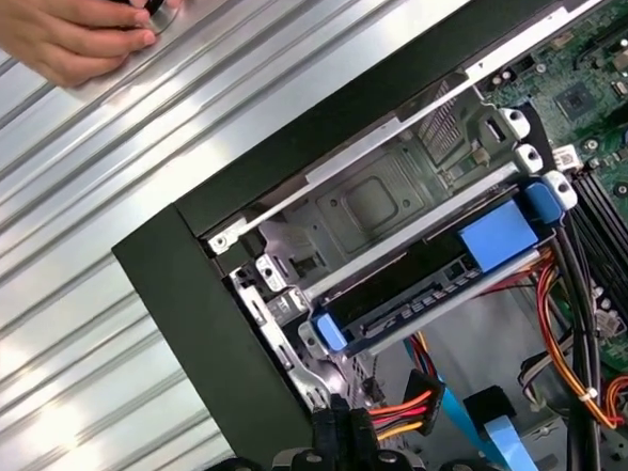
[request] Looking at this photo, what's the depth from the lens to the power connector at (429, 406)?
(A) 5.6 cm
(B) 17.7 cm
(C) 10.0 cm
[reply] (B) 17.7 cm
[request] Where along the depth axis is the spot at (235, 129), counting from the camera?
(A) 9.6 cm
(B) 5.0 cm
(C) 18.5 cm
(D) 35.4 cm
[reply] (D) 35.4 cm
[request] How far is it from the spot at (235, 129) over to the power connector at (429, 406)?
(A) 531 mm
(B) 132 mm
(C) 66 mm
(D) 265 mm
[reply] (D) 265 mm
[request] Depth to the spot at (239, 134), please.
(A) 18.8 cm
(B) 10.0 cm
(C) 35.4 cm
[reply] (C) 35.4 cm
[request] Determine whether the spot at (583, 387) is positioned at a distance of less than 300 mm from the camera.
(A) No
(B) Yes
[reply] (B) Yes
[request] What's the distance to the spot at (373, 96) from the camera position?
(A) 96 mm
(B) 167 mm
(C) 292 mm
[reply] (B) 167 mm
